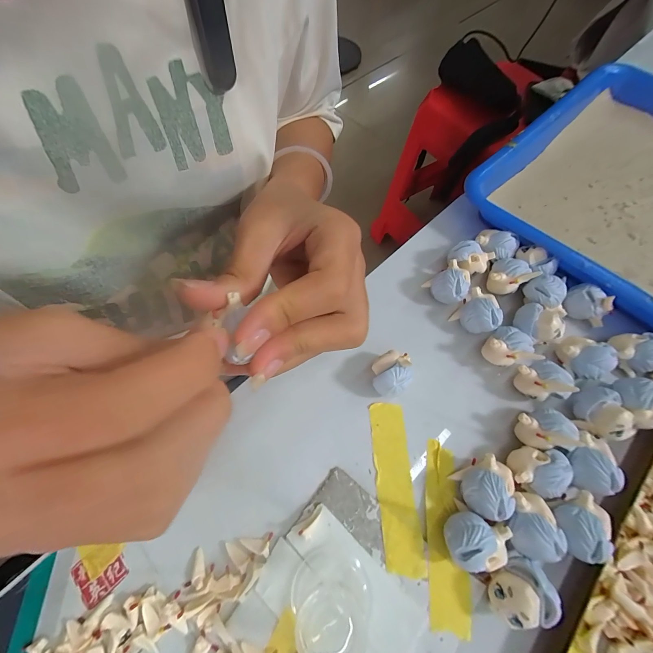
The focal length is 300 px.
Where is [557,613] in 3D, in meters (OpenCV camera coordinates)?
(0.099, 0.123, 0.130)

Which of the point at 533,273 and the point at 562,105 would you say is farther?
the point at 562,105

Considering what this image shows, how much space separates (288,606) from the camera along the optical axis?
0.465 ft

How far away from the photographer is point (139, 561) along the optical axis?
0.154 meters

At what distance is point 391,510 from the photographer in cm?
16.0

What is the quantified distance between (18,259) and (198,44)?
5.89 inches

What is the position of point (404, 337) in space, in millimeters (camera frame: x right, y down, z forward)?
(53, 8, 208)

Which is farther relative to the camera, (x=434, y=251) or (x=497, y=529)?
(x=434, y=251)

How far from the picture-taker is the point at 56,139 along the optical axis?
0.484 ft

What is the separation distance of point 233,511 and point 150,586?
0.155 feet

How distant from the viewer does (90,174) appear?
0.164 metres

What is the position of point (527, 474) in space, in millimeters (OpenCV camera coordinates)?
(101, 74, 153)

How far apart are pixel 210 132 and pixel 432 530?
264 millimetres

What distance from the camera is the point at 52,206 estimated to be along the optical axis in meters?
0.164

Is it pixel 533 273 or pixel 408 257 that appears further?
pixel 408 257

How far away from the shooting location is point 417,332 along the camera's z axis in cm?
20.8

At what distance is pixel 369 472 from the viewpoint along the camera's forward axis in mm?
170

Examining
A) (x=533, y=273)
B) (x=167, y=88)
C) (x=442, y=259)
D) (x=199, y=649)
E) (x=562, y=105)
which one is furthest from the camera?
(x=562, y=105)

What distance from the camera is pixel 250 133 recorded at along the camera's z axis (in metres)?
0.208

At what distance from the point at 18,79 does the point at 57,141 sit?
0.93 inches

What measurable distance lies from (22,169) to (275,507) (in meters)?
0.215

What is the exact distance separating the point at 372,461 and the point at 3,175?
0.783 feet

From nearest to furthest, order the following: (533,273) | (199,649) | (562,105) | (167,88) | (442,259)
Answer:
(199,649) < (167,88) < (533,273) < (442,259) < (562,105)
